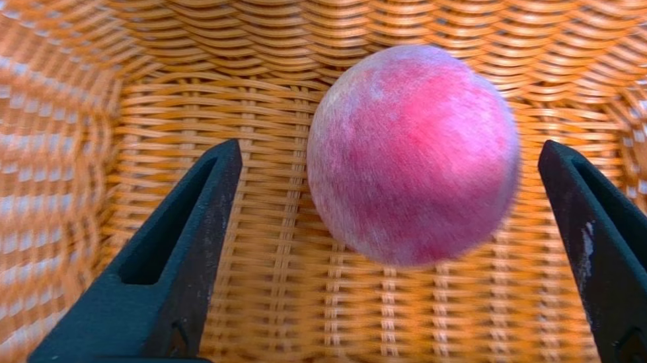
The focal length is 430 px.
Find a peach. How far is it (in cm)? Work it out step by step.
Position in the image: (414, 140)
Edges: (413, 45), (413, 265)
Size in the image = 265 - 45 = 220 px
True size: about 6.6 cm
Depth = focal length * true size / size in the image = 430 * 6.6 / 220 = 12.9 cm
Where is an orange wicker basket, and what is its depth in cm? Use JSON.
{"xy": [129, 47], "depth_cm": 17.3}
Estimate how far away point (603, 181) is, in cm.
10.1
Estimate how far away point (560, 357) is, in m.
0.183
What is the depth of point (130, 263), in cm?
8.2
